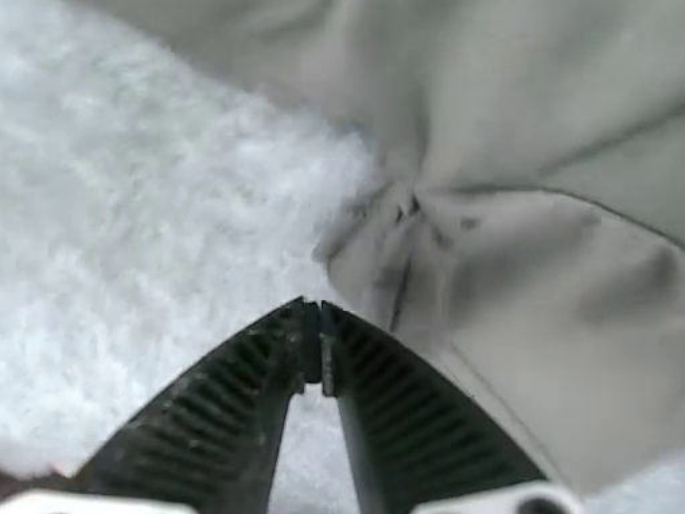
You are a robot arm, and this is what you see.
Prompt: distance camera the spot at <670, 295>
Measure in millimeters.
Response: ~150 mm

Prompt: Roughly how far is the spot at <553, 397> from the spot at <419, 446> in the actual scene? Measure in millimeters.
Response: ~94 mm

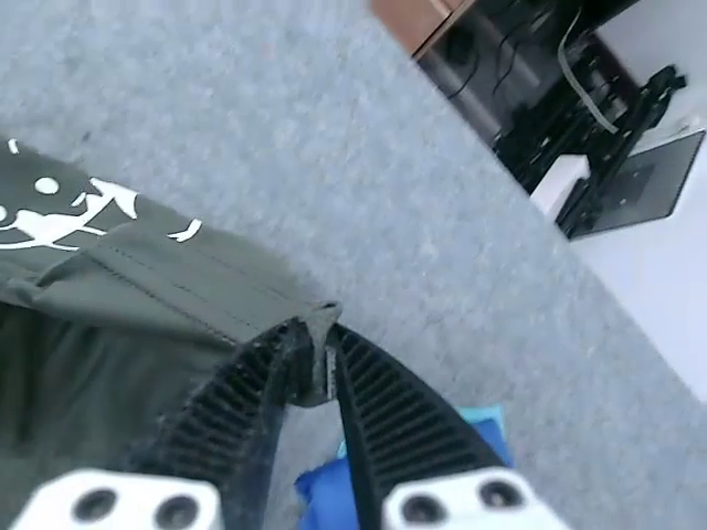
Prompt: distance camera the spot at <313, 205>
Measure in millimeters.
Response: ~350 mm

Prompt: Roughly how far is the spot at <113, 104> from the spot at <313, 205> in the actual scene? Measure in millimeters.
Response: ~140 mm

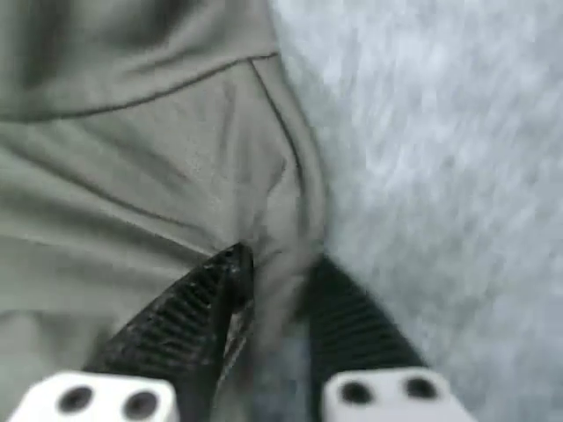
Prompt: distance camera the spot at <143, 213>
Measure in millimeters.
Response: ~121 mm

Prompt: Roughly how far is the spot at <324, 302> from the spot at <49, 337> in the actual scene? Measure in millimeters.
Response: ~91 mm

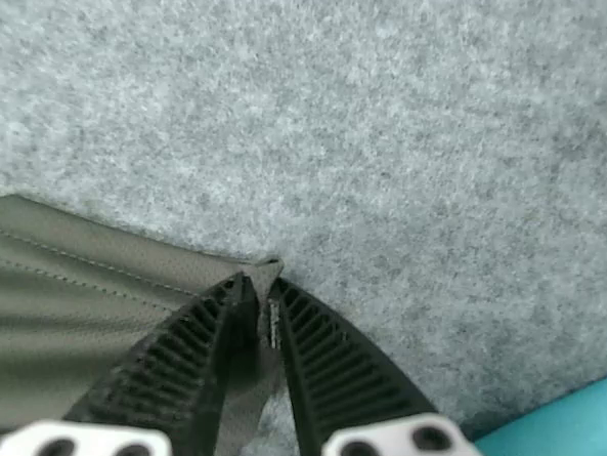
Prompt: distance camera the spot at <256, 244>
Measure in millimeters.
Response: ~132 mm

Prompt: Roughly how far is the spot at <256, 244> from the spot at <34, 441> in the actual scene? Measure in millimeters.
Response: ~72 mm

